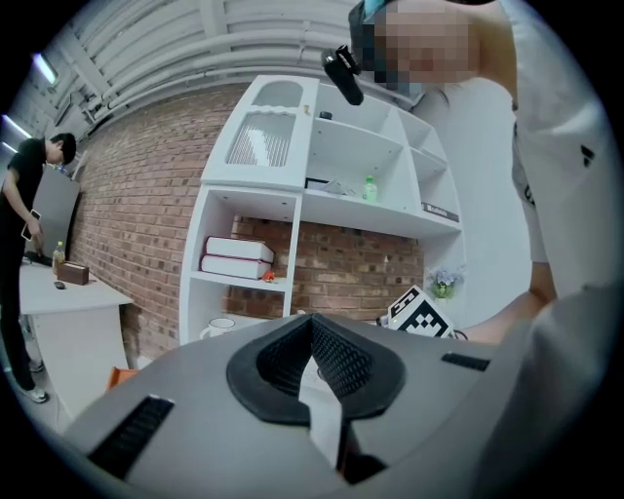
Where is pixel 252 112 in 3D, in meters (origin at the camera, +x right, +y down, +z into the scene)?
(-0.203, -0.468, 0.398)

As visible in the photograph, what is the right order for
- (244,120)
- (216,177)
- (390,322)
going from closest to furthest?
(390,322), (216,177), (244,120)

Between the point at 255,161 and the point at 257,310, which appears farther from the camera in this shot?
the point at 257,310

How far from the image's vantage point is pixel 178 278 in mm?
578

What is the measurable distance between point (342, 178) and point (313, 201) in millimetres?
346

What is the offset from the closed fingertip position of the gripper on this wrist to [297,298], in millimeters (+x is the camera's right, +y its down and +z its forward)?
(-59, 193, 526)

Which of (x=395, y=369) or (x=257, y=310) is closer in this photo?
(x=395, y=369)

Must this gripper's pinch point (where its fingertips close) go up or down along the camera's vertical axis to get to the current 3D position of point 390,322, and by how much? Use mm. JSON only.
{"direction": "down", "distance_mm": 51}

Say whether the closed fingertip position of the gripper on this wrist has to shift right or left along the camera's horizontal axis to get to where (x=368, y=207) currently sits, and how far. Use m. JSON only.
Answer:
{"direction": "right", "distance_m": 0.172}

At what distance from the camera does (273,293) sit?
2.053 ft

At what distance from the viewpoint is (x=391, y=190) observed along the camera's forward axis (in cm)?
57.6

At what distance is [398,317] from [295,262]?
528 mm

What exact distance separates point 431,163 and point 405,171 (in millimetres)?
220

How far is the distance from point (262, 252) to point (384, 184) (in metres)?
0.619

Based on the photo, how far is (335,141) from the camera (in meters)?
0.536

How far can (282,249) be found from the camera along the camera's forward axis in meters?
0.661

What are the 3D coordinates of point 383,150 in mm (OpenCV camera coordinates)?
(324, -408, 537)

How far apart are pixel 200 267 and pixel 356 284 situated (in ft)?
2.085

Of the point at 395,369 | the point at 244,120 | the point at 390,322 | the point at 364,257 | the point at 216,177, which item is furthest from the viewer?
the point at 364,257

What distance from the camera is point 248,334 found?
70 millimetres

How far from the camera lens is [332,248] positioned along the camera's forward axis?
0.689 metres

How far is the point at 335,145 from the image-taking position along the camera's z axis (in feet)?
1.828

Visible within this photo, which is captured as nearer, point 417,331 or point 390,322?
point 417,331

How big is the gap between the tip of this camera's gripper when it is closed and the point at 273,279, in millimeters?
298

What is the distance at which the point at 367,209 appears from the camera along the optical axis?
1.436ft

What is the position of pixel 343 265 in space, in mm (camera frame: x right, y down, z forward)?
(164, 102, 683)

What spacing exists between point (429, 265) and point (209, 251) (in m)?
0.948
